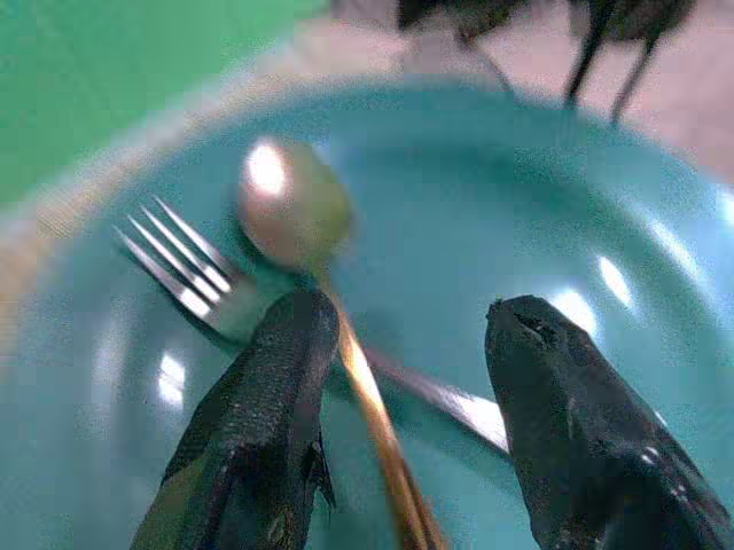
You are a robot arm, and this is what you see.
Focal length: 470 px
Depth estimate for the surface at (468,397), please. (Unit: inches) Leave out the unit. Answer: 4.8
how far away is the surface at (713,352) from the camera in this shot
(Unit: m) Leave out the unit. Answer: 0.129
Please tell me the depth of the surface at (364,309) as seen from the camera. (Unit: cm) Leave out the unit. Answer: 14.0
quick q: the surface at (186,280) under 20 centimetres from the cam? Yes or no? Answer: yes
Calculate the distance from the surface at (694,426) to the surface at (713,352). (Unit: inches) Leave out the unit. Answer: 0.9
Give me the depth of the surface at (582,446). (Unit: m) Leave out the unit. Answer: 0.063
